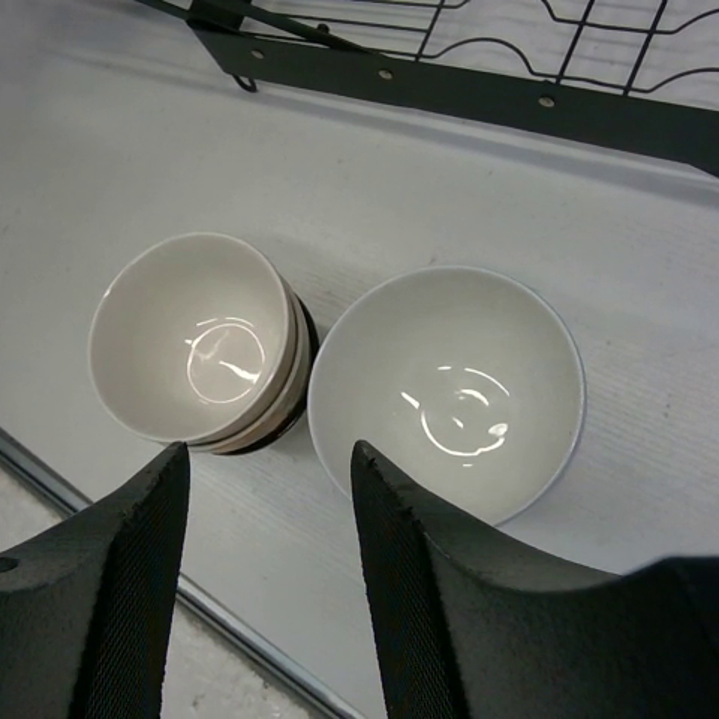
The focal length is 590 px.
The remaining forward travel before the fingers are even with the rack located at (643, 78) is 26.5 centimetres.
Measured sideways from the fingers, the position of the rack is 21.4 centimetres right.
